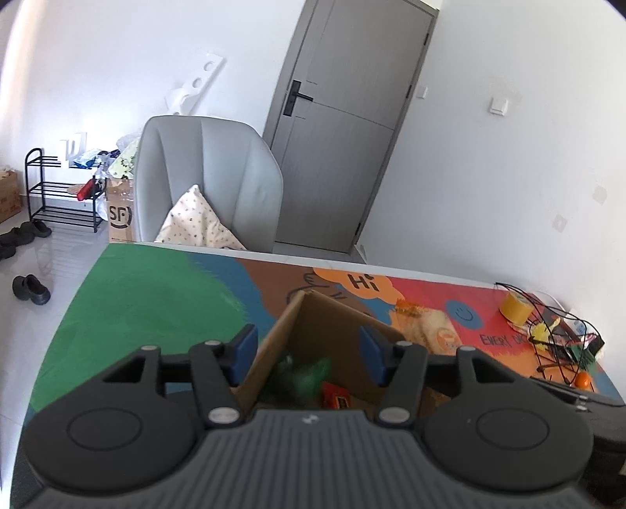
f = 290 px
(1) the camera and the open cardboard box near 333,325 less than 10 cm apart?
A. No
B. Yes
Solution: A. No
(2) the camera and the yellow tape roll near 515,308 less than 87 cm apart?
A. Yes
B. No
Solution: A. Yes
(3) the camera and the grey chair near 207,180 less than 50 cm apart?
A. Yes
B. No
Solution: B. No
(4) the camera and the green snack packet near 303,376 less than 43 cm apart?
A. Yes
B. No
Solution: A. Yes
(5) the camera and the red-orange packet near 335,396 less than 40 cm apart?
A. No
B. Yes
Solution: B. Yes
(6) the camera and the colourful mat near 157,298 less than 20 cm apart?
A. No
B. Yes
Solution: A. No
